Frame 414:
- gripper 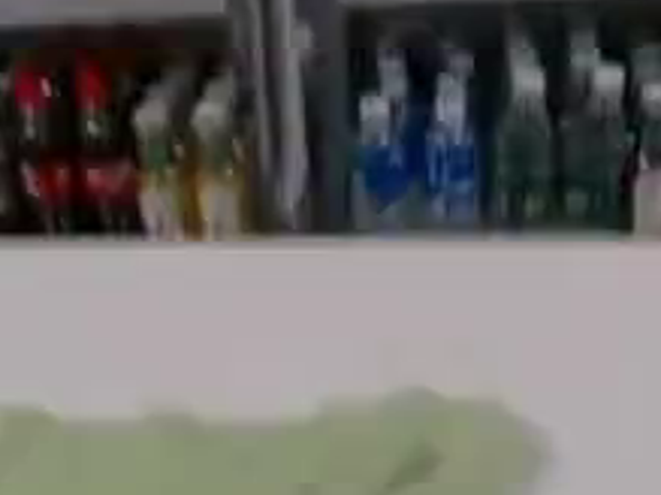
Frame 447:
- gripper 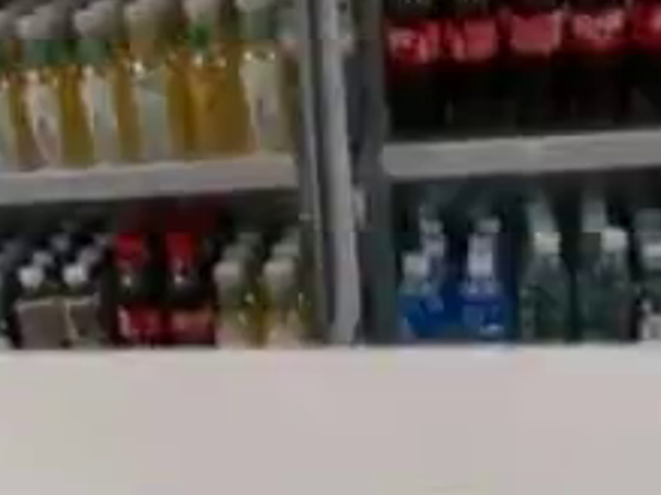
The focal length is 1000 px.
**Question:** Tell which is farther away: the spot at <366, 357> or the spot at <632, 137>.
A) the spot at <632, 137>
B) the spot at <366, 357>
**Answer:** A

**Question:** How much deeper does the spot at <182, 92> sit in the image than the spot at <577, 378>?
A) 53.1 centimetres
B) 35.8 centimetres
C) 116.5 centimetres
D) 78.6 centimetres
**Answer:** D

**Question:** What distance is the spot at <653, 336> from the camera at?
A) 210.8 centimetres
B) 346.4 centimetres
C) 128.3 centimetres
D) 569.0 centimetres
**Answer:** C

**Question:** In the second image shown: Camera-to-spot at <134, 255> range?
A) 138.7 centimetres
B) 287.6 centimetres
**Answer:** A

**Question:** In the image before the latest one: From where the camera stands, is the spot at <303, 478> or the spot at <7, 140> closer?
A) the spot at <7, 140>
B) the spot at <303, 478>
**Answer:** B

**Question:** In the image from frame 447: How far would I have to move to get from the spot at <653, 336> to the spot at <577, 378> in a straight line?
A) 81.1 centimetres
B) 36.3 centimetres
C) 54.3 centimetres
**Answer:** A

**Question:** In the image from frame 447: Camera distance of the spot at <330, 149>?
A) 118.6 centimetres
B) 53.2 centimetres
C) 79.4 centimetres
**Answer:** A

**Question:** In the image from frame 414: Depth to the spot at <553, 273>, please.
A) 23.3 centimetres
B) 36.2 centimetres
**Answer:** B

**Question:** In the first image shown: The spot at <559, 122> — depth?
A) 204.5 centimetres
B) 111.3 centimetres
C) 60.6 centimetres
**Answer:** B

